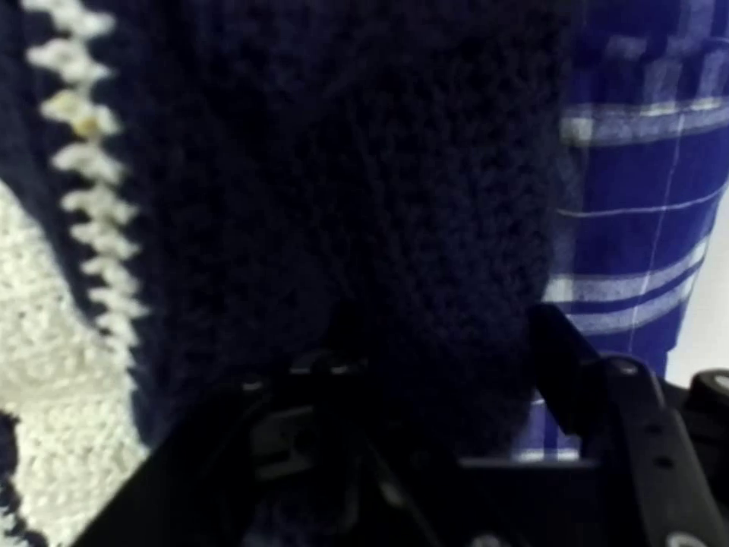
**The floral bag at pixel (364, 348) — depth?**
I can't tell, because I don't see any floral bag.

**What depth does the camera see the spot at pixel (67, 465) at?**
18.0 cm.

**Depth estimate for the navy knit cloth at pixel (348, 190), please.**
13.4 cm.

